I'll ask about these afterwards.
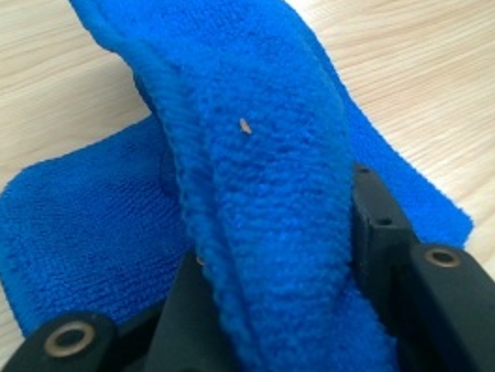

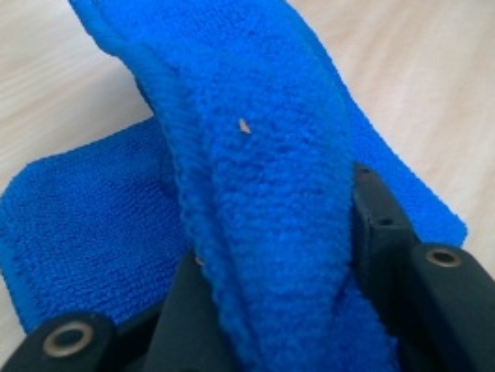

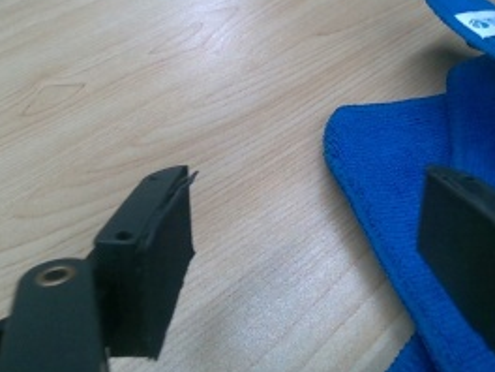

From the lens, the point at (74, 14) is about 9.3 in away.
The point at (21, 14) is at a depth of 9.3 in.
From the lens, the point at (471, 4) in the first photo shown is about 8.3 in away.
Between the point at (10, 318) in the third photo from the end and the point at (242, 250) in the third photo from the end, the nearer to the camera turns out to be the point at (242, 250) in the third photo from the end.
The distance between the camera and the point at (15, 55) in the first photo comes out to 7.3 in.
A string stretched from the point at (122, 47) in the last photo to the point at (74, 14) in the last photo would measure 1.8 in.
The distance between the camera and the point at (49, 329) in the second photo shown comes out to 2.5 in.
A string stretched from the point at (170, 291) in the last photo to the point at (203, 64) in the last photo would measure 5.9 in.
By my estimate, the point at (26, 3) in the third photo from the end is 8.1 in from the camera.
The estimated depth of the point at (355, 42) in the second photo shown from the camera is 7.7 in.
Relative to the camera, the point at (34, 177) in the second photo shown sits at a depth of 5.2 in.
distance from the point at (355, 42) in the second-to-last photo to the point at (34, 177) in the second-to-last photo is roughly 6.0 in
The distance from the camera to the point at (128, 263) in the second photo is 4.2 in.
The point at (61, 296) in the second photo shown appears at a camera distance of 3.9 in.
